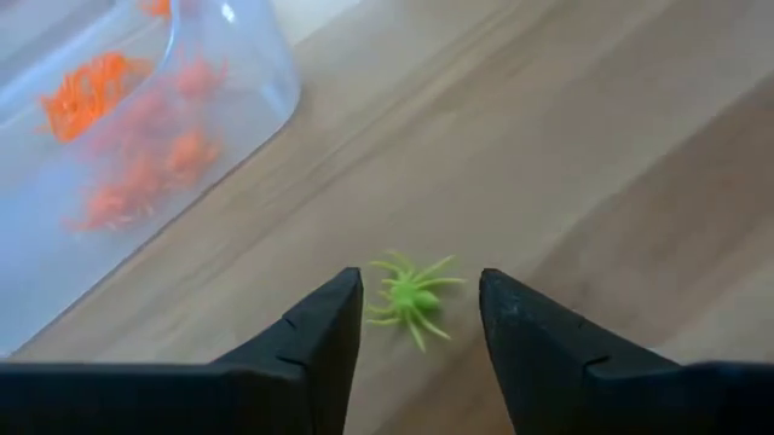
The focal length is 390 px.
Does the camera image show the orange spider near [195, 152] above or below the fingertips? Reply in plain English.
In the camera image, the orange spider near [195, 152] is above the fingertips.
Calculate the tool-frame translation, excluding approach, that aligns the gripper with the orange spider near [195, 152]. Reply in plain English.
Shift 3.7 inches to the left and 1.0 inches up.
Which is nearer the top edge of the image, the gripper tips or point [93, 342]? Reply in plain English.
The gripper tips are closer to the top edge than point [93, 342].
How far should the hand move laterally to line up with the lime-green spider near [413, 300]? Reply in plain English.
0.1 inches to the left, roughly.
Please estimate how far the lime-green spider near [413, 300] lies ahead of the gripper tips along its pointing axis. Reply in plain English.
About 0.8 inches along the axis.
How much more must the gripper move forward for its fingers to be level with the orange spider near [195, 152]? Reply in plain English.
2.7 inches forward.
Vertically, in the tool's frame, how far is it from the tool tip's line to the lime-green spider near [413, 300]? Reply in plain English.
You need 0.6 inches down.
